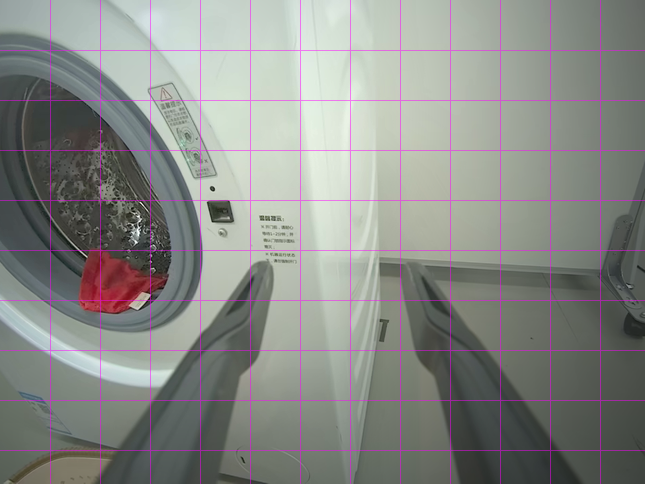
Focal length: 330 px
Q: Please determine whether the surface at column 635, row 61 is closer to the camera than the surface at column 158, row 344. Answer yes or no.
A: no
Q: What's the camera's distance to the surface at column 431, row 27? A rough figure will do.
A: 26 inches
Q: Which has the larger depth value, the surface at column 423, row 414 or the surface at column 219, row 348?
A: the surface at column 423, row 414
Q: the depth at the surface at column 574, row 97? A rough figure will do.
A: 26 inches
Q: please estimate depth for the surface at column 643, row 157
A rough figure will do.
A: 27 inches
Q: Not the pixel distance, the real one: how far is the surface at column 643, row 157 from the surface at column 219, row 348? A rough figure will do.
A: 38 inches
